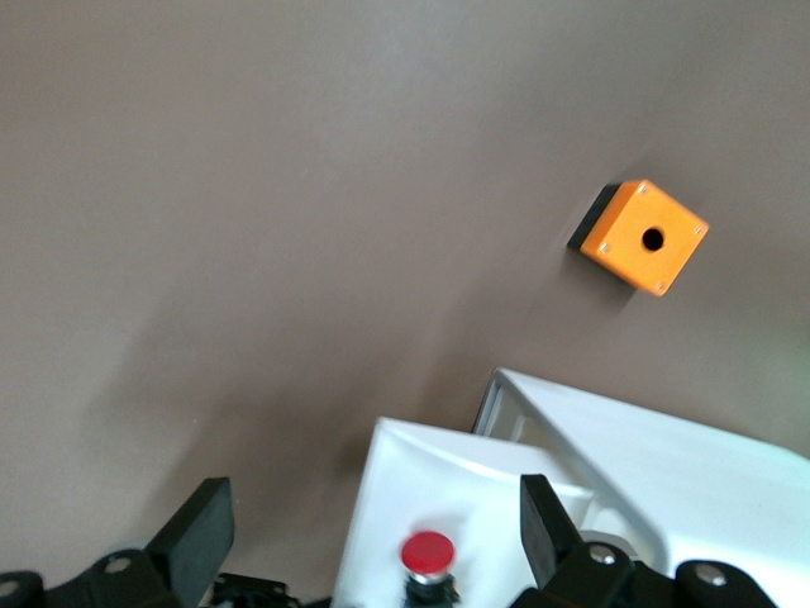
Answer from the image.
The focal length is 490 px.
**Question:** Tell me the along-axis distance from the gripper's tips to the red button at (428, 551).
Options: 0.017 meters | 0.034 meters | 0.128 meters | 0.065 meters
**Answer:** 0.128 meters

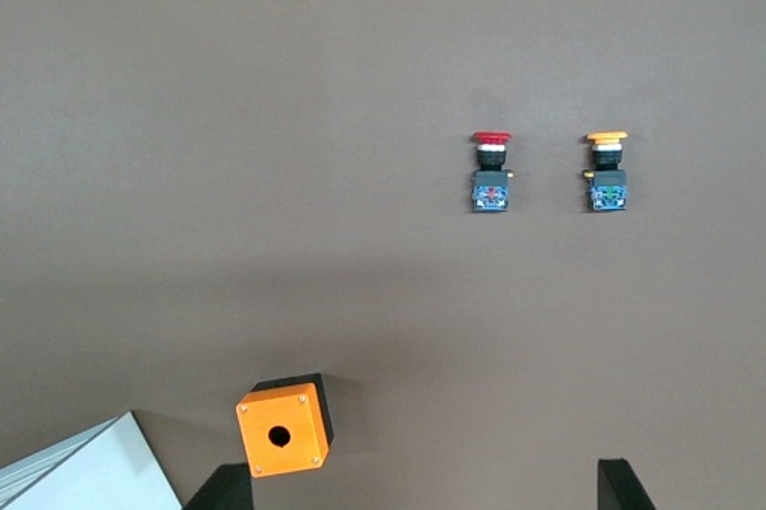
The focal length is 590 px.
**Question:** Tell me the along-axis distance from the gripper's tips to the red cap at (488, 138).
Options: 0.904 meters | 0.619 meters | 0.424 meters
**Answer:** 0.424 meters

